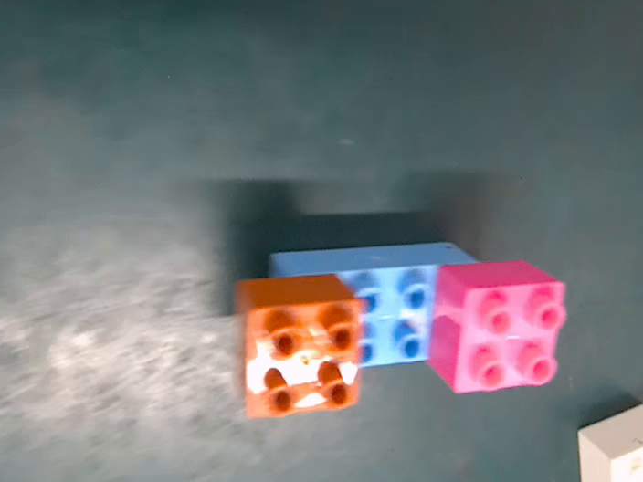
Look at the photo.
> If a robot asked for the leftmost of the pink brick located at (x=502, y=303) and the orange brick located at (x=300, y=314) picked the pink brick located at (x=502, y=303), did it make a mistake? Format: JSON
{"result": "yes"}
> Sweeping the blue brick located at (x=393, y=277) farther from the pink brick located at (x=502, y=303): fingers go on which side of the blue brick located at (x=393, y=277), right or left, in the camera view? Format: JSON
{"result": "right"}
